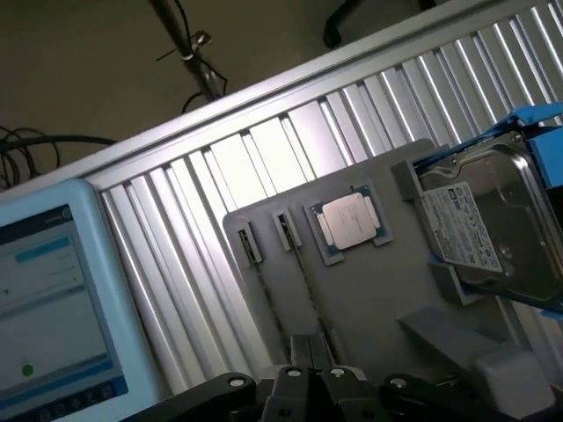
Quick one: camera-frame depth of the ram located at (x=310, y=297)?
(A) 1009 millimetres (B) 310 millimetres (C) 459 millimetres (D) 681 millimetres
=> (B) 310 millimetres
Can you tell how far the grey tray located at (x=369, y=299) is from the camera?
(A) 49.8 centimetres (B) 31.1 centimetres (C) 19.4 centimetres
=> (B) 31.1 centimetres
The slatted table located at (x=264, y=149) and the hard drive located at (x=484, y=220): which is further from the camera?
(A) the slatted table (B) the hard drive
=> (A) the slatted table
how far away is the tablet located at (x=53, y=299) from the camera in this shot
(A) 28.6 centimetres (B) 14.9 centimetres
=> (A) 28.6 centimetres
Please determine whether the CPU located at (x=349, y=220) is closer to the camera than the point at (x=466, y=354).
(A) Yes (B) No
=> (B) No
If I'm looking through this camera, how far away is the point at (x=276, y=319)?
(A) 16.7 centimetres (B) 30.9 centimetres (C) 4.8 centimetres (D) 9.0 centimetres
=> (B) 30.9 centimetres
